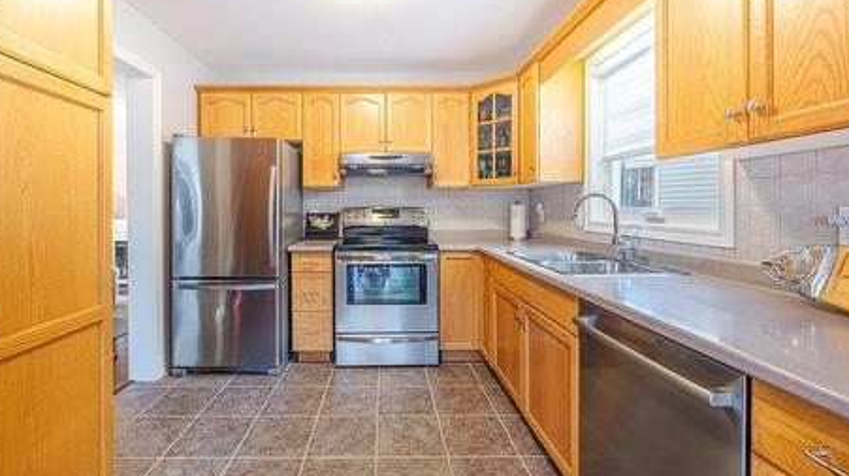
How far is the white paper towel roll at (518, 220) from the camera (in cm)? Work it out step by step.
Opposite edges: (518, 203), (518, 241)
Physical size: about 33.9 cm
Size in the image = 241 - 203 = 38 px
Focal length: about 380 px
Depth = focal length * physical size / size in the image = 380 * 33.9 / 38 = 339.0 cm
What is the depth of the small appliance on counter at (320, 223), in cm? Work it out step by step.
Opposite edges: (304, 225), (339, 225)
Physical size: about 32.3 cm
Size in the image = 339 - 304 = 35 px
Depth = focal length * physical size / size in the image = 380 * 32.3 / 35 = 350.7 cm
